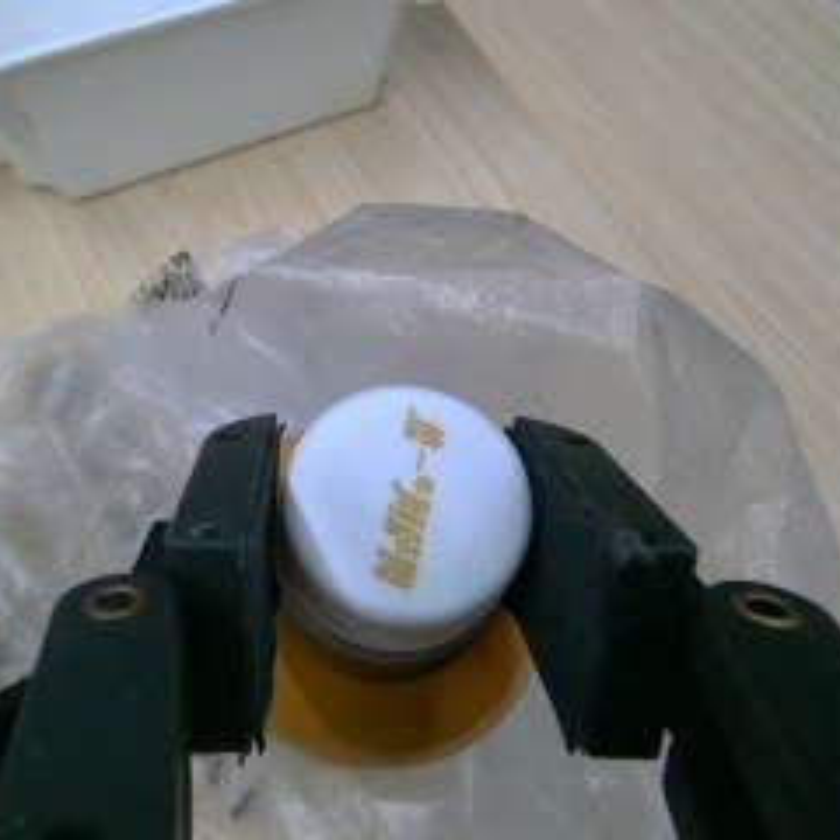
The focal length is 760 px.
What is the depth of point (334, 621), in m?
0.08
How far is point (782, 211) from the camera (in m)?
0.33
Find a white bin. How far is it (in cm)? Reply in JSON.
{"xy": [92, 92], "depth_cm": 26.6}
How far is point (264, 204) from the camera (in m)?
0.32
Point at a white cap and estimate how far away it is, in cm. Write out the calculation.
Location: (407, 484)
Edge pixels: (407, 386), (407, 652)
Size in pixels = 652 − 386 = 266 px
Actual size ≈ 3.0 cm
Distance from the camera = focal length × actual size / size in pixels = 760 × 3.0 / 266 = 8.6 cm
